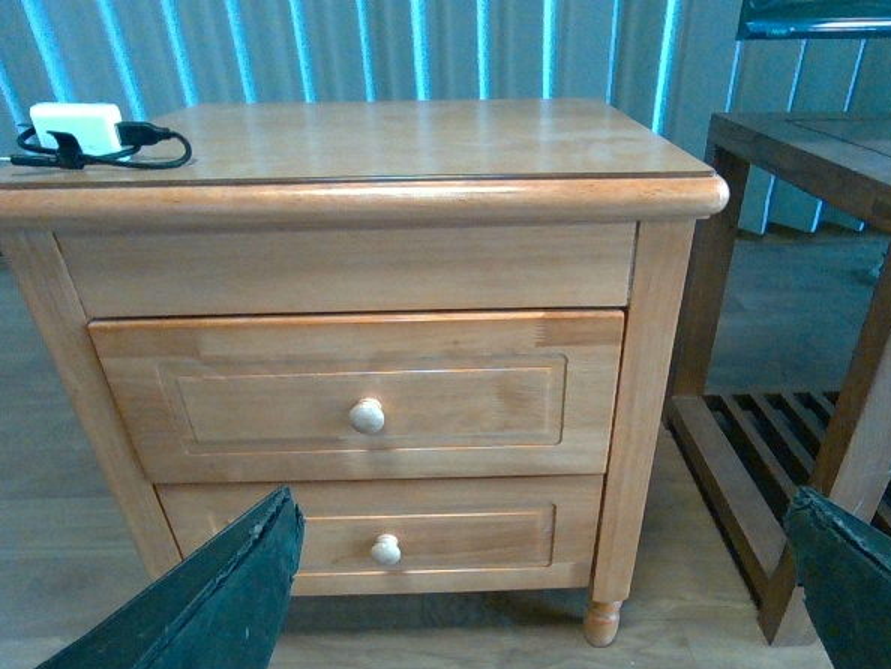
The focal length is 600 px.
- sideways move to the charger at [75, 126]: 10.6 in to the left
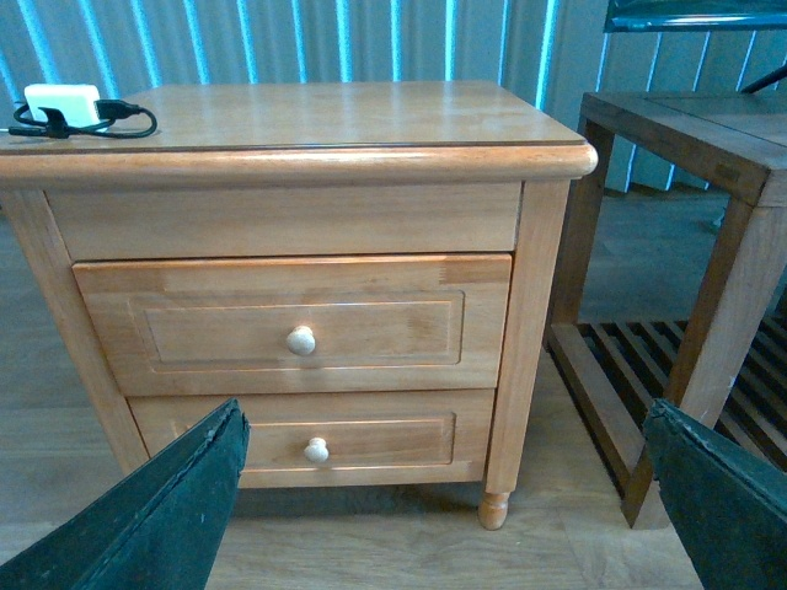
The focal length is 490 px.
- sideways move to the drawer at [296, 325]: 3.7 in to the left
